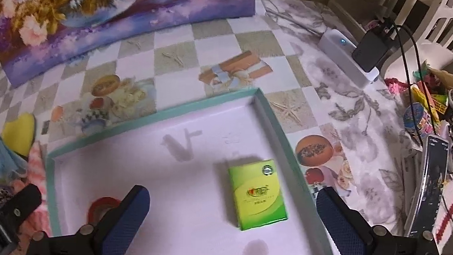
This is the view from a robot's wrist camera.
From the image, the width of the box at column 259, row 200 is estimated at 4.5 cm.
